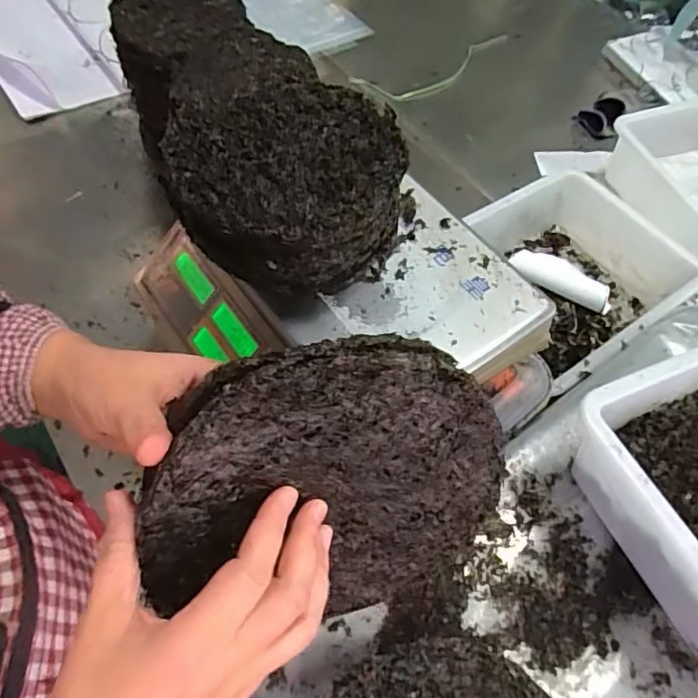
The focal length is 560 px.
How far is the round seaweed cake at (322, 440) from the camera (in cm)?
31.6
